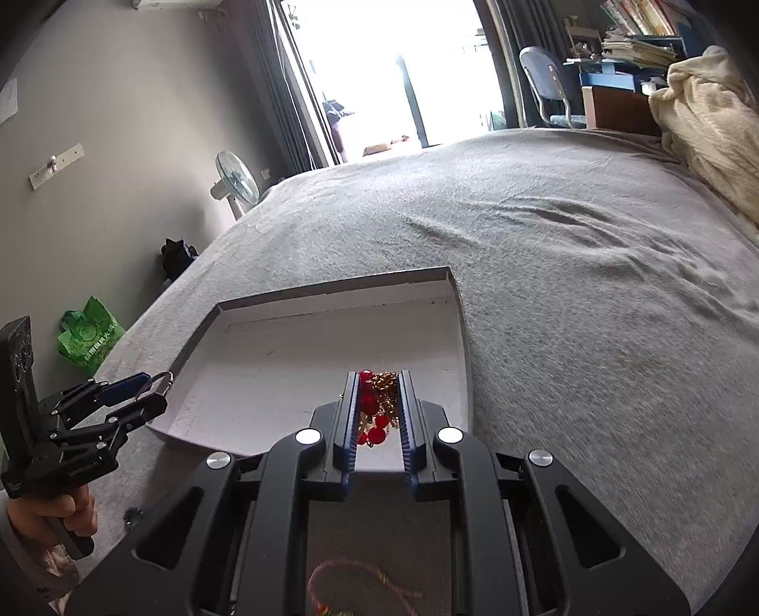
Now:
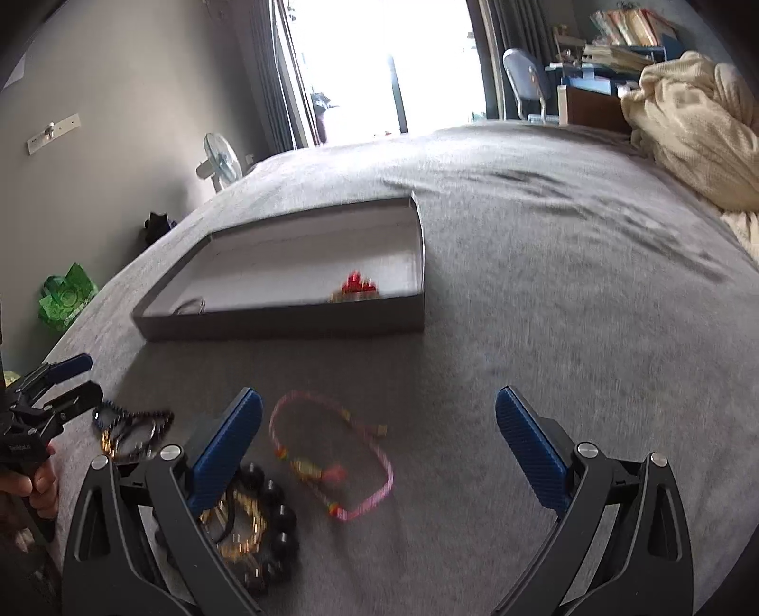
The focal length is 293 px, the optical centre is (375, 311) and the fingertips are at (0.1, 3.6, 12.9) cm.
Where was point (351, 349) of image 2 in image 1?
[387, 501]
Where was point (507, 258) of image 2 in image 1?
[563, 363]
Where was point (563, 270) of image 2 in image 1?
[623, 377]
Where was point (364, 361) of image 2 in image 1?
[401, 517]
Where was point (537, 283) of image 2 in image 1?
[595, 404]
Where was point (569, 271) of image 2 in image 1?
[629, 377]
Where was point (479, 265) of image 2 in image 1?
[532, 376]
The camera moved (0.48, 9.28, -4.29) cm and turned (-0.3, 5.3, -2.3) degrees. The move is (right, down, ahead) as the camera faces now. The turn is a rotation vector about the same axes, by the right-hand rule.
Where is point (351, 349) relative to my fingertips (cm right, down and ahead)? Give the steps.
In image 1: (387, 501)
Lens distortion: too large to triangulate
Depth ≈ 19.8 cm
Right of the camera = (x − centre x) × depth / focal length = (351 − 375) × 19.8 / 293 = -1.6 cm
Down from the camera = (y − centre y) × depth / focal length = (349 − 311) × 19.8 / 293 = 2.6 cm
From the fingertips = (right, down, depth) − fingertips = (-1.6, 2.6, 19.8) − (0.1, 3.6, 12.9) = (-1.7, -1.0, 6.9) cm
Between the fingers? no
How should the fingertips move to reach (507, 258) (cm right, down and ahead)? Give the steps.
In image 1: (563, 363)
Lens distortion: too large to triangulate
Depth ≈ 24.5 cm
Right of the camera ≈ 12.0 cm
Down from the camera ≈ -4.9 cm
From the fingertips = (right, down, depth) − fingertips = (12.0, -4.9, 24.5) − (0.1, 3.6, 12.9) = (11.9, -8.5, 11.6) cm
Between the fingers? no
